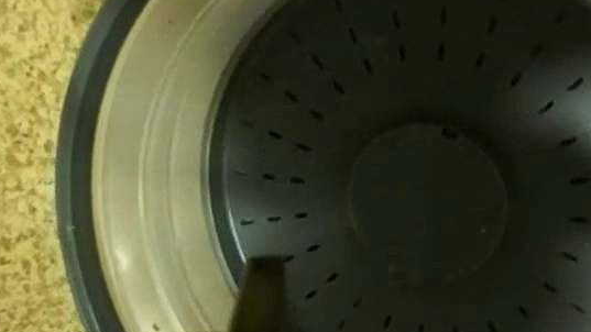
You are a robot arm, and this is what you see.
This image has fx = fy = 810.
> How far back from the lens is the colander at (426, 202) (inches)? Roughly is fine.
Approx. 14in
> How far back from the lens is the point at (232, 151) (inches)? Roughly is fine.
Approx. 14in
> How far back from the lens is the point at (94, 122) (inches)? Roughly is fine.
Approx. 12in
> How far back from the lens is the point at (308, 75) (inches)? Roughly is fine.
Approx. 13in
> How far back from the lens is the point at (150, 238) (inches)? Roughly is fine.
Approx. 14in
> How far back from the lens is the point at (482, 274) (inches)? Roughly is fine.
Approx. 13in
